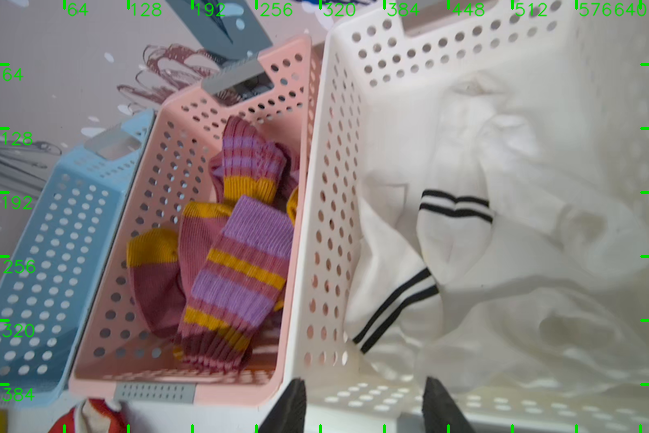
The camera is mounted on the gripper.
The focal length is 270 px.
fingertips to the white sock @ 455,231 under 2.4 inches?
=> No
